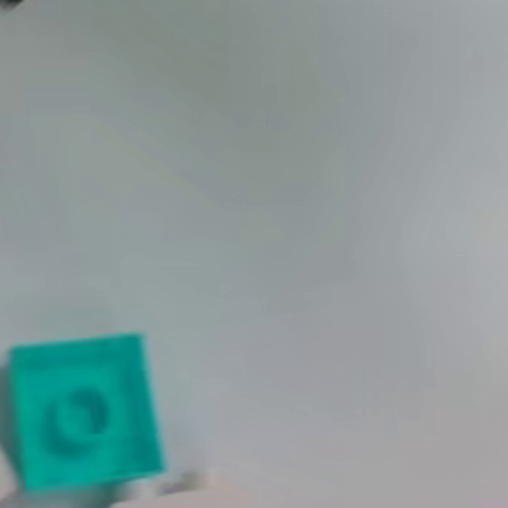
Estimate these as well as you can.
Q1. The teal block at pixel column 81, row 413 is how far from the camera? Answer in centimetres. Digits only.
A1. 27.6

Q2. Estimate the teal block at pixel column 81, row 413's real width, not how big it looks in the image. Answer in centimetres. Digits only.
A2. 3.4

